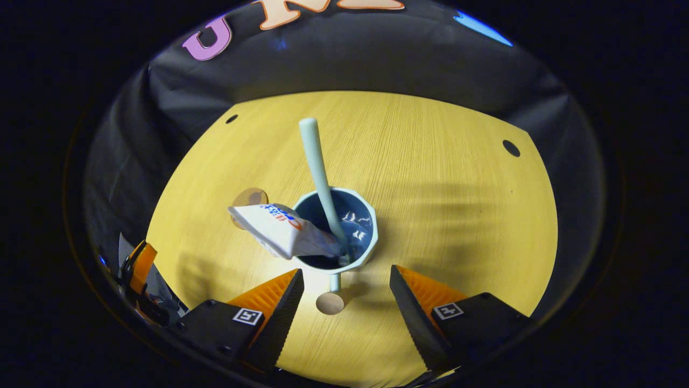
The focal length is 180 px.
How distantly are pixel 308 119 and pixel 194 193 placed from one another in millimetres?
421

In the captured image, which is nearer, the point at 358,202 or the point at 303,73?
the point at 358,202

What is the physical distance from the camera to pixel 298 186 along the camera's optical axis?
27.6cm

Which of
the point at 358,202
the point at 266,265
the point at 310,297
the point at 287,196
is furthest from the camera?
the point at 287,196

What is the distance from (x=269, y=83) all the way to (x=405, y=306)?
65.2 centimetres

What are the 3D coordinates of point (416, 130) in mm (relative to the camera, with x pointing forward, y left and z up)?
(297, -143, 153)

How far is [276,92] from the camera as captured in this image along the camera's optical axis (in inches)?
17.57

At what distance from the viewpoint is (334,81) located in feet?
1.26

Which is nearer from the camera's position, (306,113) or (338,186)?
(338,186)

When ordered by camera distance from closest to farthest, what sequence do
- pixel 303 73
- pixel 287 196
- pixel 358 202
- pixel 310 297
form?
1. pixel 358 202
2. pixel 310 297
3. pixel 287 196
4. pixel 303 73

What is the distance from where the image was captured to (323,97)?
1.331ft

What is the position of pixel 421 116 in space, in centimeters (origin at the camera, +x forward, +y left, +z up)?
(31.7, -17.3, 20.7)

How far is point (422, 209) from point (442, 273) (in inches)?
4.10

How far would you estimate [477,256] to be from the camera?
0.581 ft

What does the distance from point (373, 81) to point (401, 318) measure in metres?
0.56

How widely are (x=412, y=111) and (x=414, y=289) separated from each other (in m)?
0.39

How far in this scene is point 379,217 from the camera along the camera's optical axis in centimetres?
23.1

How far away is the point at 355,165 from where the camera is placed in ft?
0.91

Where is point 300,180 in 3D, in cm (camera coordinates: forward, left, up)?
(28.1, 7.0, 3.5)

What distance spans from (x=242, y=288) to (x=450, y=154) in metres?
0.43

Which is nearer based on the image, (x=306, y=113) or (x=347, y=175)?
(x=347, y=175)

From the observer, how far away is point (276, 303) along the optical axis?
0.09 meters

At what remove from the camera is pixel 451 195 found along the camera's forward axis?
0.23 metres
